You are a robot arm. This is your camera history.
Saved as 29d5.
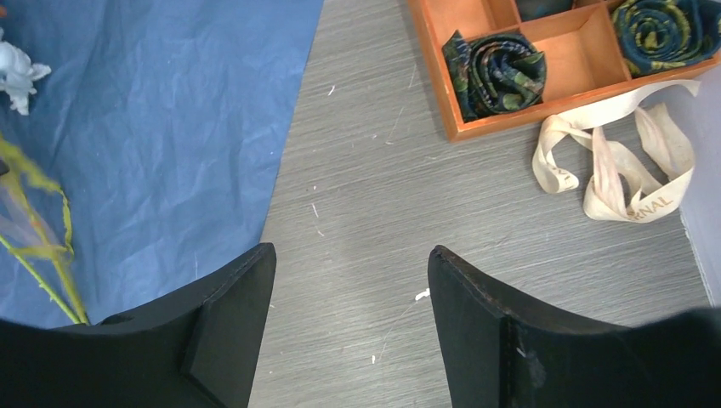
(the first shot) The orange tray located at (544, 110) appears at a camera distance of 14.1 inches.
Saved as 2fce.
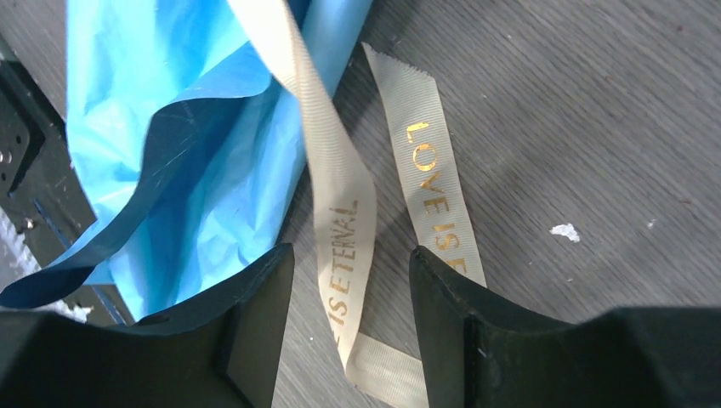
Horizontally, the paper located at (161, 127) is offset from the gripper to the left.
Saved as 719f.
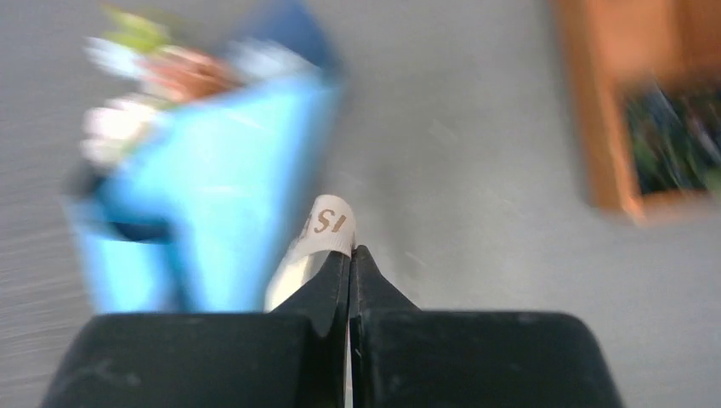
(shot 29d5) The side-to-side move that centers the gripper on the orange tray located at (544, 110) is 7.4 inches right.
